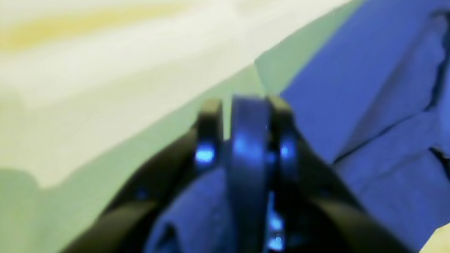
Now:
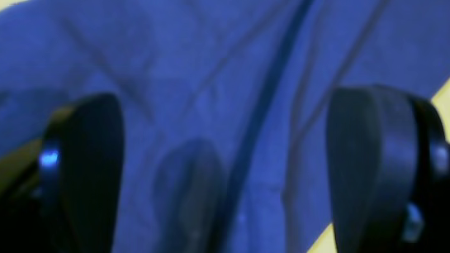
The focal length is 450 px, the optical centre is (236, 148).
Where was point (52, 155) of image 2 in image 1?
moved
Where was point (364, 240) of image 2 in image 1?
on the gripper
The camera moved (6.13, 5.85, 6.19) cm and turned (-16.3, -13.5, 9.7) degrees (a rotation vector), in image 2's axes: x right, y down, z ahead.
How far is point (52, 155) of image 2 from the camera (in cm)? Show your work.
Match in image 1: it moved, so can't triangulate
Depth by eye ≈ 8.1 cm
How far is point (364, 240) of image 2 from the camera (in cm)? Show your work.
Match in image 1: it moves with the camera, so can't triangulate
Depth by eye ≈ 8.7 cm
